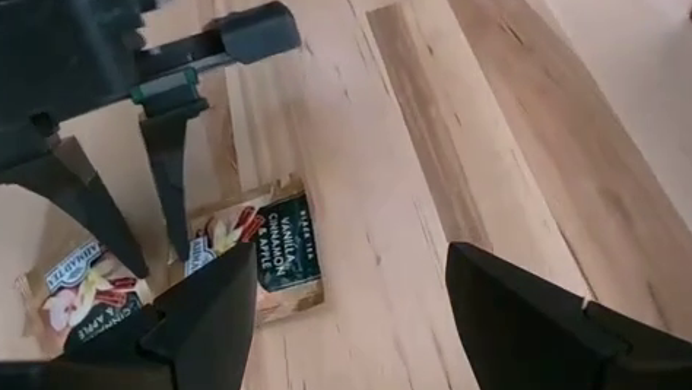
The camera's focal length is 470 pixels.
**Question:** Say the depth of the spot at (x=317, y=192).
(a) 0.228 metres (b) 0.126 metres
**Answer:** (a) 0.228 metres

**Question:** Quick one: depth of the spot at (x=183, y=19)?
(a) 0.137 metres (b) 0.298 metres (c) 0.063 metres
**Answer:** (b) 0.298 metres

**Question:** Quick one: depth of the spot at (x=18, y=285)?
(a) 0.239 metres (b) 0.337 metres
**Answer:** (a) 0.239 metres

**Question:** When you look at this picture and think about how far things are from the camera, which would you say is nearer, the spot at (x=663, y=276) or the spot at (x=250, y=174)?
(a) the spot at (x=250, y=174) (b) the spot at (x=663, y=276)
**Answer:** (b) the spot at (x=663, y=276)

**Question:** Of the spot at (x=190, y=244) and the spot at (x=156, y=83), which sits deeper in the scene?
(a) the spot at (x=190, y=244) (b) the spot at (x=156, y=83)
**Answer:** (a) the spot at (x=190, y=244)

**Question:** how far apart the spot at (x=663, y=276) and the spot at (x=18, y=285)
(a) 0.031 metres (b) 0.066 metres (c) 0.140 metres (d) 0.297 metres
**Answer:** (d) 0.297 metres

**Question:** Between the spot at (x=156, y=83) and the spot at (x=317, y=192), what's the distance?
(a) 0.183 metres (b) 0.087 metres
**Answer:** (b) 0.087 metres

